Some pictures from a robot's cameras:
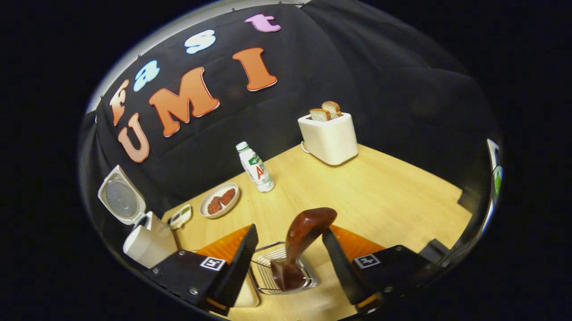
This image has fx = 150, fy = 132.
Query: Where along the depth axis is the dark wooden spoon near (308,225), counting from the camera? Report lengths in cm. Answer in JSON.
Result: {"value_cm": 9.0}
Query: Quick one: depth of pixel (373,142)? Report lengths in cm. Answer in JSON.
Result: {"value_cm": 83.2}
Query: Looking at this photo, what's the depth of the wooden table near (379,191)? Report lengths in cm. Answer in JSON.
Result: {"value_cm": 26.0}
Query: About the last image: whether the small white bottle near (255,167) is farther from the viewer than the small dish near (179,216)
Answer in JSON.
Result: {"value": false}
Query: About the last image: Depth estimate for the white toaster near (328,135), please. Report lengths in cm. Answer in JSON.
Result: {"value_cm": 35.0}
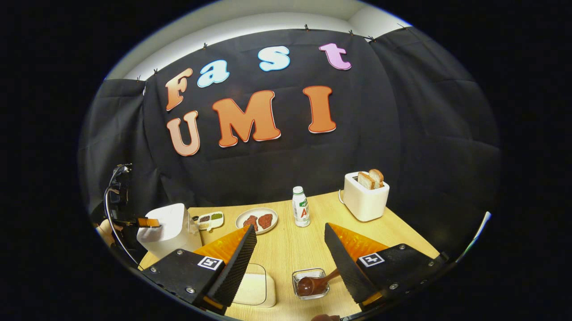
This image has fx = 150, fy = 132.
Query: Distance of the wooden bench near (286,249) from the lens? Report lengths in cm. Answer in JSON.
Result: {"value_cm": 38.4}
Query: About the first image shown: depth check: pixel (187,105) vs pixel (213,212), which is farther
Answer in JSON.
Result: {"value": "pixel (187,105)"}
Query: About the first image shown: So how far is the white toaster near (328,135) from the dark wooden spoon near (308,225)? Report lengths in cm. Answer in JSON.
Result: {"value_cm": 30.5}
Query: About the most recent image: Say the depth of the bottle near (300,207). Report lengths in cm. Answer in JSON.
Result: {"value_cm": 46.9}
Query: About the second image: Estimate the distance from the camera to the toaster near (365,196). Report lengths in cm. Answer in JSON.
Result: {"value_cm": 39.6}
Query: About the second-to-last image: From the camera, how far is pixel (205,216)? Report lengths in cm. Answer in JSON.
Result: {"value_cm": 40.9}
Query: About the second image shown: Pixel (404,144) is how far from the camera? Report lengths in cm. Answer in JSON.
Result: {"value_cm": 70.9}
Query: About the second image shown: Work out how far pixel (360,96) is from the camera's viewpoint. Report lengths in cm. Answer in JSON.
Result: {"value_cm": 69.8}
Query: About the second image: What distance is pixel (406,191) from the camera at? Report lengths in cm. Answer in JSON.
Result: {"value_cm": 70.1}
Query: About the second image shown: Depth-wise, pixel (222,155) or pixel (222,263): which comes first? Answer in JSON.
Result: {"value": "pixel (222,263)"}
